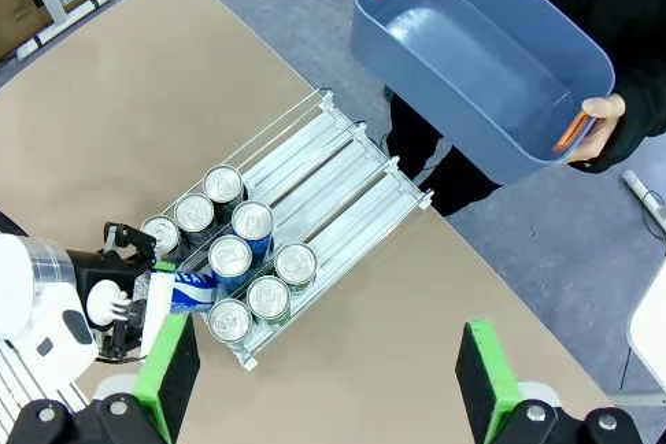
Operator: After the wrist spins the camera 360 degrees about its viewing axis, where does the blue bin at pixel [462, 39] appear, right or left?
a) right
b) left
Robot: a
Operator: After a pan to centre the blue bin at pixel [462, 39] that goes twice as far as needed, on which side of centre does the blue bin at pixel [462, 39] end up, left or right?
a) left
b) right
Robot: a
